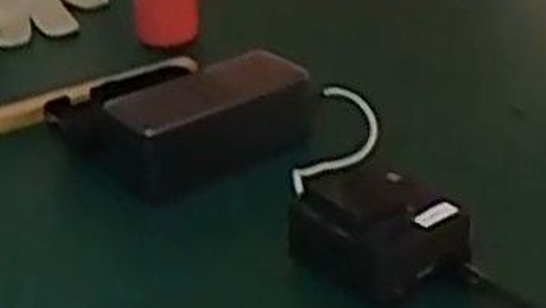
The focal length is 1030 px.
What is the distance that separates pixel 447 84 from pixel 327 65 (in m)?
0.16

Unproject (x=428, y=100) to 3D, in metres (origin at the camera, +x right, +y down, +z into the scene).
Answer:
(0.186, -0.064, 1.225)

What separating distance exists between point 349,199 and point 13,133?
257mm

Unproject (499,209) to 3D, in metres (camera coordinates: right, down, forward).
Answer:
(0.293, 0.072, 1.318)

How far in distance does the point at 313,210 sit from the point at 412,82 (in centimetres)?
69.0

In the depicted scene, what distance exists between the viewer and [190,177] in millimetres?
616

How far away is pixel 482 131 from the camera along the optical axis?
4.054 ft

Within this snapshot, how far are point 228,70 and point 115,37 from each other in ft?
0.76

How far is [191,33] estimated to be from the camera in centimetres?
84.1

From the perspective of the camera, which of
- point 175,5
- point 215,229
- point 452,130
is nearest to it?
point 215,229

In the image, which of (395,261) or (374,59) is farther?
(374,59)

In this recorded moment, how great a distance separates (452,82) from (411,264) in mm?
679

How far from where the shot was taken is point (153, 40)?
2.824 feet

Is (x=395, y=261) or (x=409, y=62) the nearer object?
(x=395, y=261)

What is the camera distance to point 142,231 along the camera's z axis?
0.65m

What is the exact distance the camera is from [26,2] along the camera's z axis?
35.70 inches

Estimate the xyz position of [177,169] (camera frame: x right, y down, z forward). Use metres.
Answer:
(-0.056, 0.009, 0.614)

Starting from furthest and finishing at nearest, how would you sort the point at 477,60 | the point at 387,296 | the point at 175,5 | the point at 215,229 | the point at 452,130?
the point at 452,130 > the point at 477,60 > the point at 175,5 > the point at 215,229 > the point at 387,296

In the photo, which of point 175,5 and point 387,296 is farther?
point 175,5

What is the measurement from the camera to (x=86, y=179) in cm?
66.9

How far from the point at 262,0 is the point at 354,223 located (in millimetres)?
767

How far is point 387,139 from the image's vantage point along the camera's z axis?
1316 millimetres

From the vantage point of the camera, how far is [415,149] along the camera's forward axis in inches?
51.40
